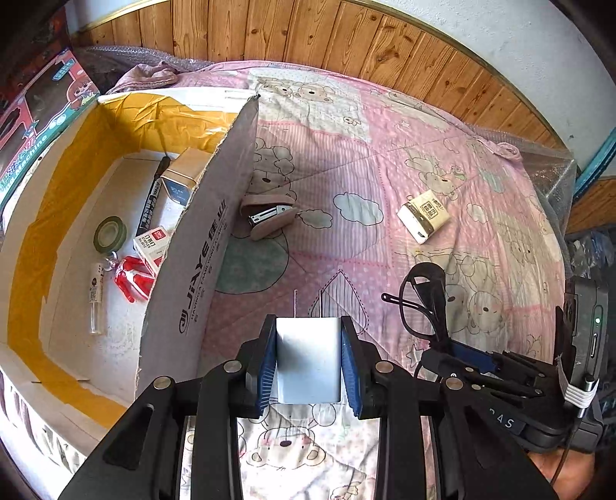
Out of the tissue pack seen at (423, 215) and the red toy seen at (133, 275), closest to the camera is the red toy.
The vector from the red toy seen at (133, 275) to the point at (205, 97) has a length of 193 mm.
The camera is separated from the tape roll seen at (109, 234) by 210 mm.
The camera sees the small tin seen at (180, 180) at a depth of 207 mm.
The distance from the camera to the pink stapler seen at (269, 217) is 244 mm.
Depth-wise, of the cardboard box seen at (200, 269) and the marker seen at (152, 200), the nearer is the cardboard box.
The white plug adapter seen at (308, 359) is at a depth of 105 mm.
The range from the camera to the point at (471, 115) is 456 mm.
